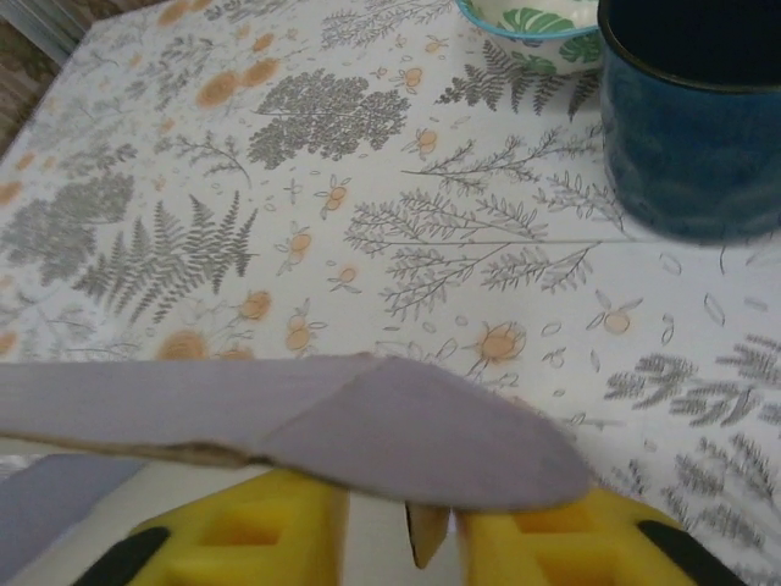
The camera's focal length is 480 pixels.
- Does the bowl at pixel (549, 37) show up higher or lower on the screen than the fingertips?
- Higher
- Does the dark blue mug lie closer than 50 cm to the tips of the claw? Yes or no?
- Yes
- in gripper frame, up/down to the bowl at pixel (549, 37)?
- Up: 8.5 cm
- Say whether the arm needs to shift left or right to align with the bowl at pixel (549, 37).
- Right
